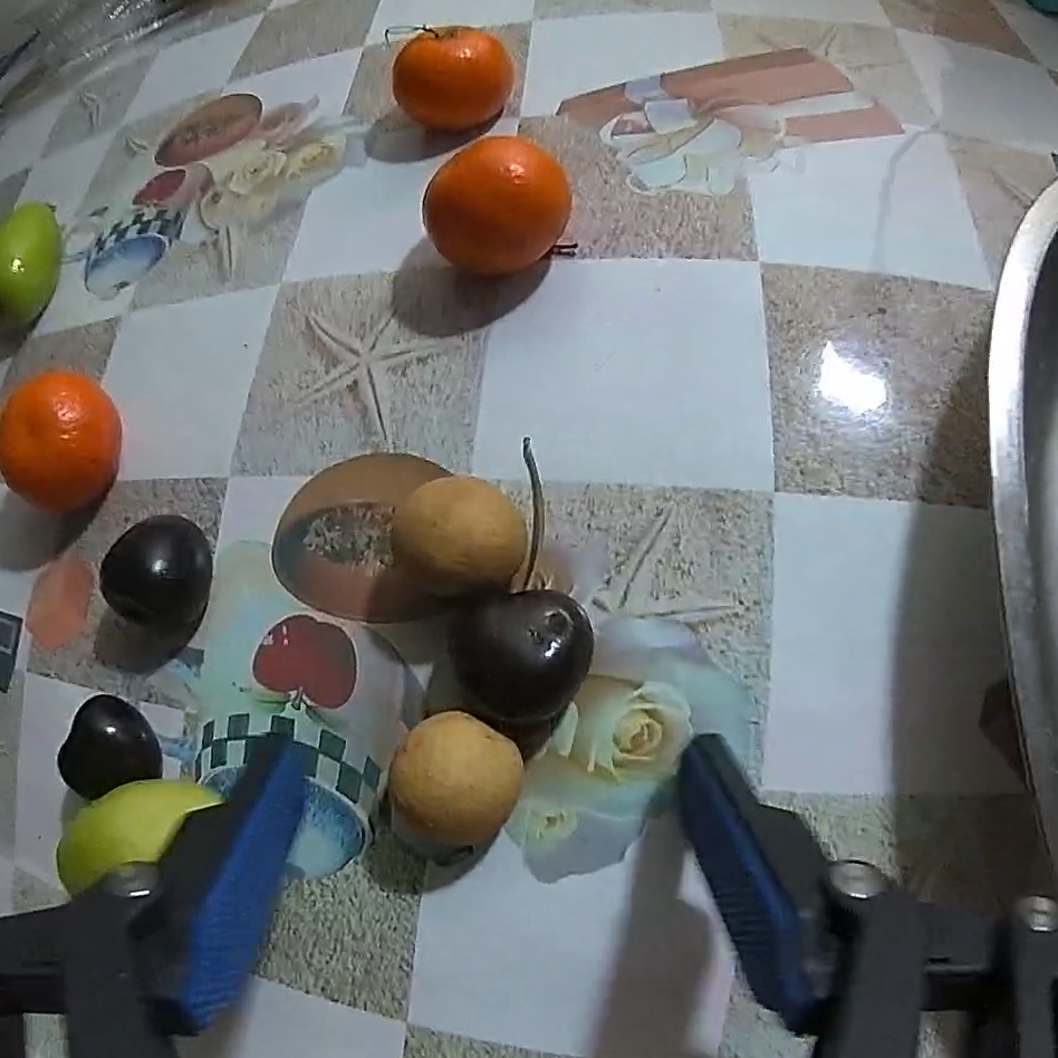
how wide the tan round fruit located at (x=455, y=775) is in centimetres?
2.3 centimetres
Would you say the bench located at (x=600, y=382) or the dark plum located at (x=521, y=655) is farther from the camera?
The bench
How far into the scene is the tan round fruit located at (x=455, y=775), counting from the camera in centimetres?
11.7 centimetres
In three-dimensional space, how far apart are the tan round fruit located at (x=455, y=775) and the dark plum located at (x=521, y=655) in centimetres?
2.4 centimetres
